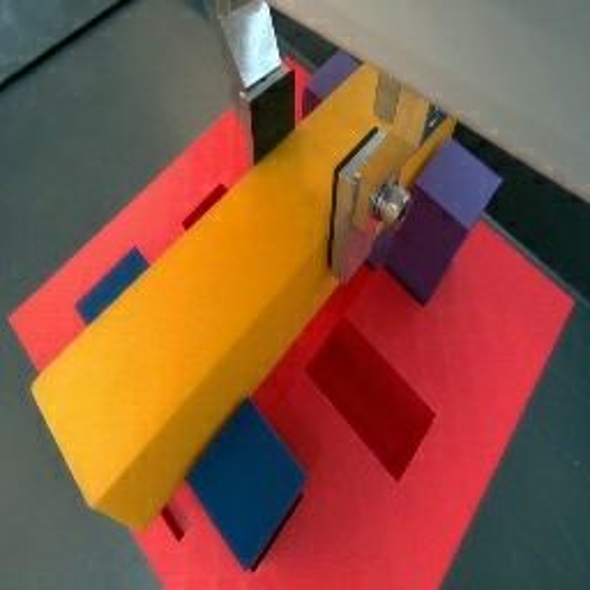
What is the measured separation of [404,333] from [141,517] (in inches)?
5.74

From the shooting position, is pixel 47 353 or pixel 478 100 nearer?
pixel 478 100

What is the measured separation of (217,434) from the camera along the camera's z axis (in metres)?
0.128

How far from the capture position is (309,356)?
0.674 feet

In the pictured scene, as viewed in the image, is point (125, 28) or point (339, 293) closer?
point (339, 293)

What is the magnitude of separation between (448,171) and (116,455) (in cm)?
16.0

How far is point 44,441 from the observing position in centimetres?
22.8

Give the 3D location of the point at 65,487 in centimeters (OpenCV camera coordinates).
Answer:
(-13.7, 8.9, 21.9)

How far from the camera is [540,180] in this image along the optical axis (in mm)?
255

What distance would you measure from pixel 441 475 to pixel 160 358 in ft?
0.464

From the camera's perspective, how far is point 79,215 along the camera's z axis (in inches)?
11.31

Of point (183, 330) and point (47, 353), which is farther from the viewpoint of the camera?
point (47, 353)

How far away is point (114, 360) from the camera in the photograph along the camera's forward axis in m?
0.105

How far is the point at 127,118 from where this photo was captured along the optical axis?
0.324 m

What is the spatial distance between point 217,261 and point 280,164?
4.0 cm

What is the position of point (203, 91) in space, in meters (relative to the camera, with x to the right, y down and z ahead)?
(-0.080, -0.145, 0.338)

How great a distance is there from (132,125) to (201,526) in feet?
0.885

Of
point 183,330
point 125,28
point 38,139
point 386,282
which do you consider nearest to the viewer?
point 183,330

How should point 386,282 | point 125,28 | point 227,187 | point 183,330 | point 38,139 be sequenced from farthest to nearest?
point 125,28 → point 38,139 → point 227,187 → point 386,282 → point 183,330

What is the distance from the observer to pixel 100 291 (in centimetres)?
14.4

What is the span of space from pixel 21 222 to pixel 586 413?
428 millimetres

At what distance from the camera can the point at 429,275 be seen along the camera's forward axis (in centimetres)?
19.0

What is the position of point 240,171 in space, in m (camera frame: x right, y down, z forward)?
(-0.031, -0.061, 0.238)
